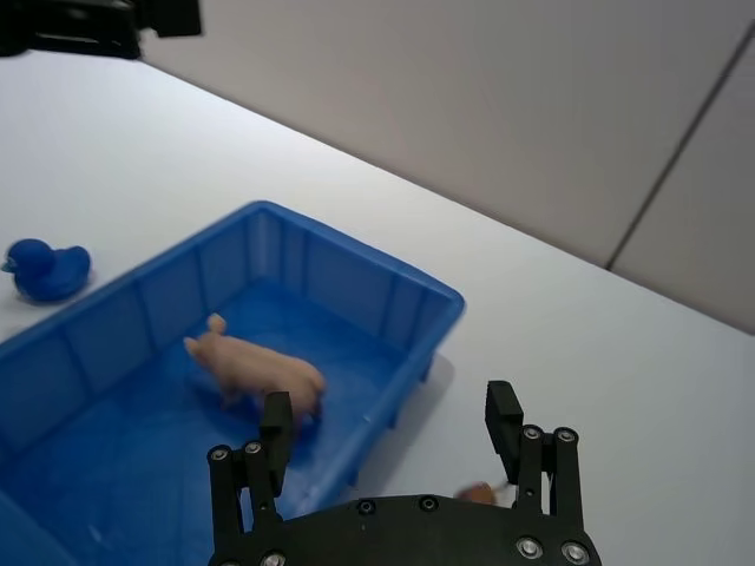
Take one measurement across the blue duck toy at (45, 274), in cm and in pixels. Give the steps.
Physical size ≈ 4.4 cm
Endpoints: (40, 304), (50, 247)
Apparent size = √((50 − 40)² + (304 − 247)²) = 58 px
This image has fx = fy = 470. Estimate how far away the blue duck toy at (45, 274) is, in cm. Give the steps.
Depth = focal length × physical size / apparent size = 470 × 4.4 / 58 = 35.7 cm
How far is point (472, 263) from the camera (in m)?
0.455
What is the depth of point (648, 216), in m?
0.443
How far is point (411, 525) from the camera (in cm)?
10.8
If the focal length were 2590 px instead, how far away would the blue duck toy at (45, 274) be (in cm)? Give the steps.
Depth = focal length × physical size / apparent size = 2590 × 4.4 / 58 = 196.5 cm
